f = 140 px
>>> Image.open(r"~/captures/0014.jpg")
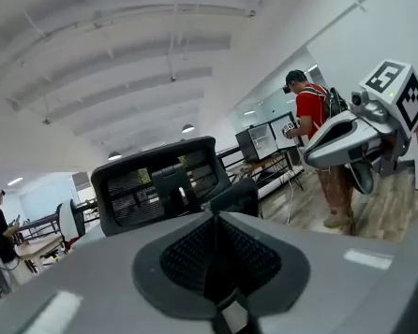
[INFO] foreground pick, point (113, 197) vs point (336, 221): Point (113, 197)
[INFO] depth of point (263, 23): 1772 millimetres
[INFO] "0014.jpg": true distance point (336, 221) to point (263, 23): 3457 millimetres
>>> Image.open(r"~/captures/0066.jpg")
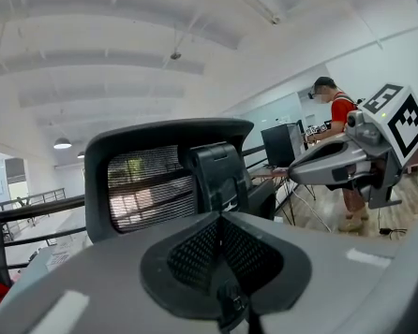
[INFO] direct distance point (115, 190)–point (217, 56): 4078 millimetres
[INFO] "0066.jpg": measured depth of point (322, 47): 1468 millimetres
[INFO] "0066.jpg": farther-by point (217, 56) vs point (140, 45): 794 millimetres
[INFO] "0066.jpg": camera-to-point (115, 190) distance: 180 millimetres
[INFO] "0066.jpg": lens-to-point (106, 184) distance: 173 millimetres
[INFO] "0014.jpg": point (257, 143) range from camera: 1789 millimetres
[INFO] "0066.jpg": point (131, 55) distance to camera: 2449 millimetres
